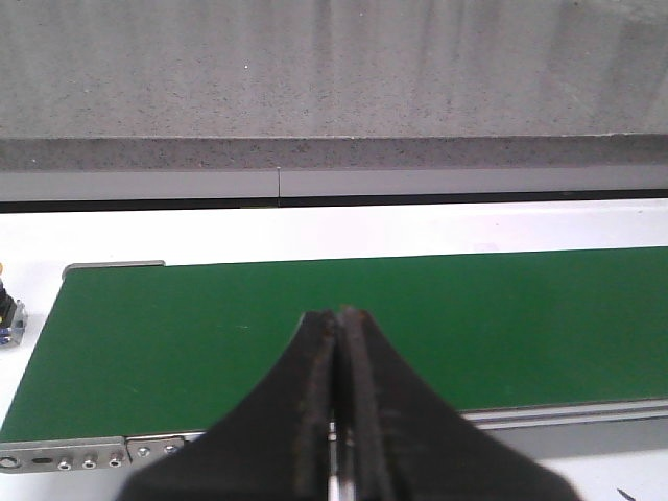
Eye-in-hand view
Camera-to-point at <297, 153> range?
About 0.552 m from the camera.
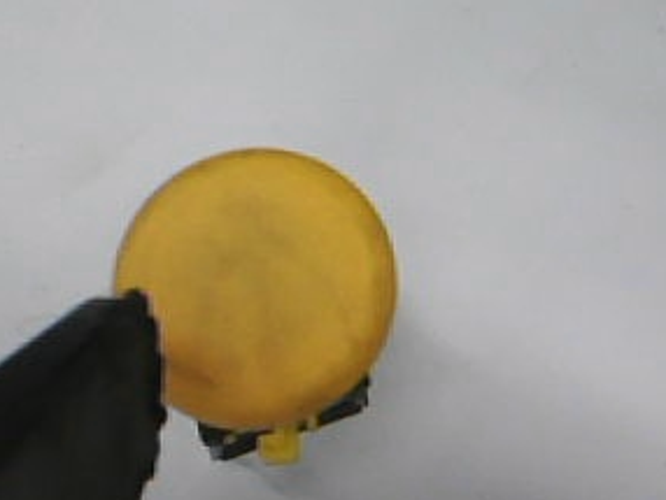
Camera-to-point at <294, 470> range?
About 0.226 m from the camera.
